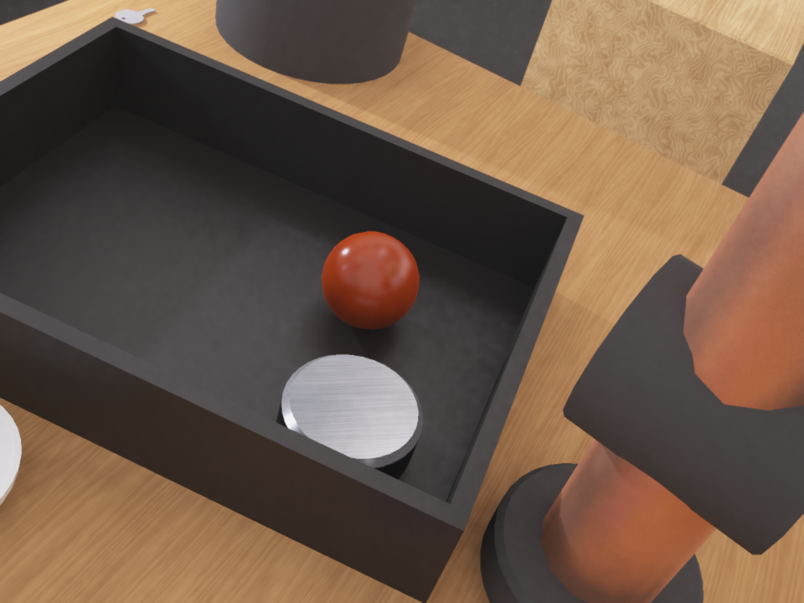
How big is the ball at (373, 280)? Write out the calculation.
True size ≈ 6.5 cm
Endpoints: (322, 280), (419, 280)
Size in pixels = 419 - 322 = 97 px
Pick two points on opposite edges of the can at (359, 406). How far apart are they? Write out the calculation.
True size ≈ 8.3 cm
Endpoints: (292, 375), (420, 435)
Size in pixels = √((420 - 292)² + (435 - 375)²) = 141 px
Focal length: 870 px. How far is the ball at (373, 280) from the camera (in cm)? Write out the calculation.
Distance from the camera = focal length · true size / size in pixels = 870 · 6.5 / 97 = 58.3 cm
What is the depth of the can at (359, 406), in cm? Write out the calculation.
Distance from the camera = focal length · true size / size in pixels = 870 · 8.3 / 141 = 51.2 cm
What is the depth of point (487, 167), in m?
0.80
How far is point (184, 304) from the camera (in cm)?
58.4
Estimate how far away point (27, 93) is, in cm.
60.7
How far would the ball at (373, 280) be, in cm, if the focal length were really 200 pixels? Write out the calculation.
Distance from the camera = focal length · true size / size in pixels = 200 · 6.5 / 97 = 13.4 cm
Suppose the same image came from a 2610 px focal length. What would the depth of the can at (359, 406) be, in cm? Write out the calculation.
Distance from the camera = focal length · true size / size in pixels = 2610 · 8.3 / 141 = 153.6 cm
